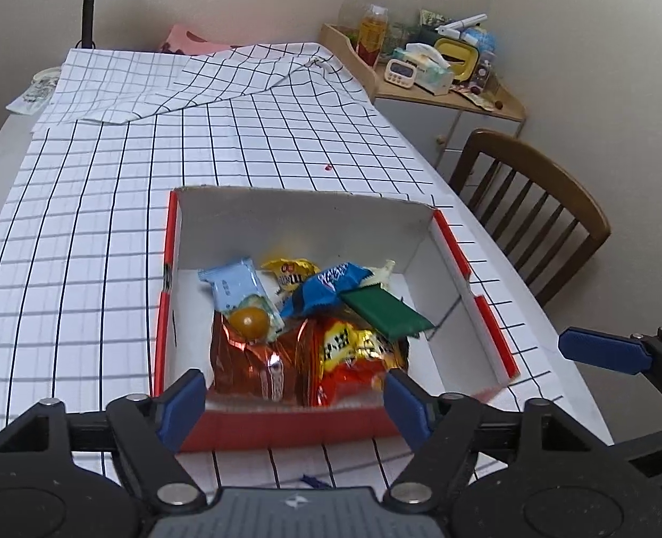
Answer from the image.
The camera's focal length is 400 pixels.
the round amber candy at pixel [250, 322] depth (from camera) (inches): 14.3
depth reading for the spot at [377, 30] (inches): 34.9
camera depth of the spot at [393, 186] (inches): 25.5
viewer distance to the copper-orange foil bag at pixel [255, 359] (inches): 11.9
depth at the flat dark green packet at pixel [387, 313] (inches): 13.8
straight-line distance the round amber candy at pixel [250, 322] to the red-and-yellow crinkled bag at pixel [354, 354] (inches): 4.1
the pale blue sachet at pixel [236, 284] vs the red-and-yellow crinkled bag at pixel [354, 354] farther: pale blue sachet
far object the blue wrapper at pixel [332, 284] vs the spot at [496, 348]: blue wrapper at pixel [332, 284]
